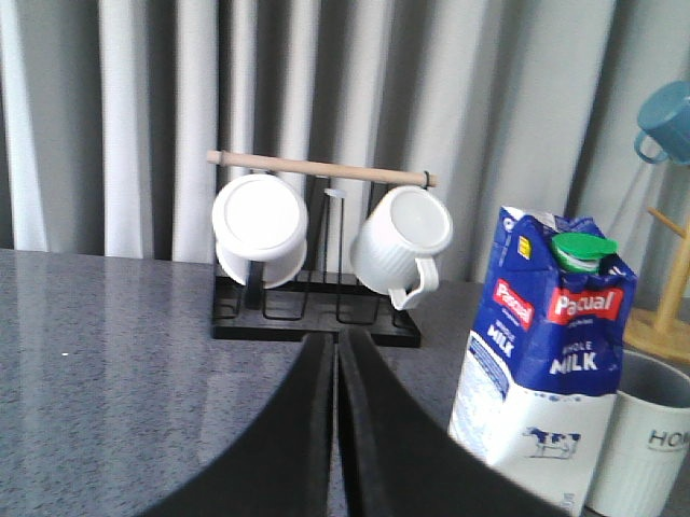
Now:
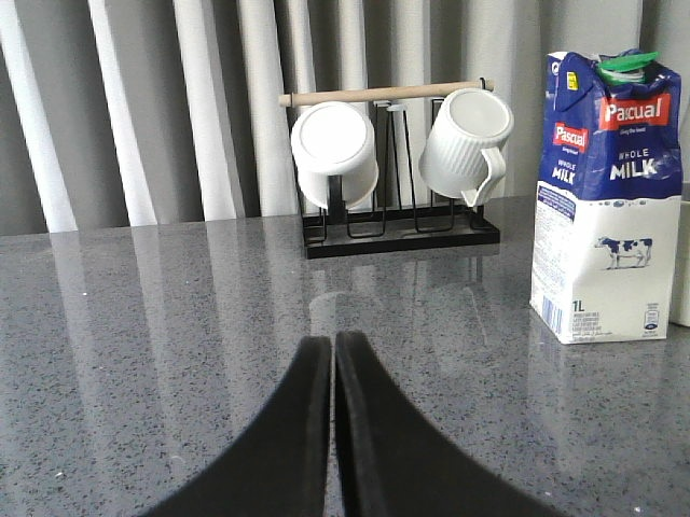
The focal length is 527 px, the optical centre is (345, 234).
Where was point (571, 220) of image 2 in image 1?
[502, 397]
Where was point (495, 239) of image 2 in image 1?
[415, 343]
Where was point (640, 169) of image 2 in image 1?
[581, 363]
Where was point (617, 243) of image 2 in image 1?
[545, 435]
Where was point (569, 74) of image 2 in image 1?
[522, 240]
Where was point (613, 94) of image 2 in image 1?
[567, 282]
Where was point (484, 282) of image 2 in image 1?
hidden
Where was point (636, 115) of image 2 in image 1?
[586, 306]
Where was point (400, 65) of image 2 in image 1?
[348, 128]
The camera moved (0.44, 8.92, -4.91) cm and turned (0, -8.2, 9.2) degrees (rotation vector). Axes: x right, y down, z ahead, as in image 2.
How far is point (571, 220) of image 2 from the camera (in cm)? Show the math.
In image 1: (502, 397)
Lens distortion: small
Corrected for the turn = (502, 397) rotated by (0, 8.2, -9.2) degrees = (614, 372)
Shift in y = 372 - 220 = 152 px
Pixels from centre = 372 - 234 = 138 px
Depth = (focal length * move down - pixels from centre * move ahead) / shift = (527 * 8.92 - 138 * (-4.91)) / 152 = (4700.84 - (-677.58)) / 152 = 5378.42 / 152 = 35.4 cm
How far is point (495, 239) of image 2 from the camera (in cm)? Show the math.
In image 1: (415, 343)
Lens distortion: small
Corrected for the turn = (415, 343) rotated by (0, 8.2, -9.2) degrees = (511, 327)
Shift in y = 327 - 239 = 88 px
Pixels from centre = 327 - 234 = 93 px
Depth = (focal length * move down - pixels from centre * move ahead) / shift = (527 * 8.92 - 93 * (-4.91)) / 88 = (4700.84 - (-456.63)) / 88 = 5157.47 / 88 = 58.6 cm
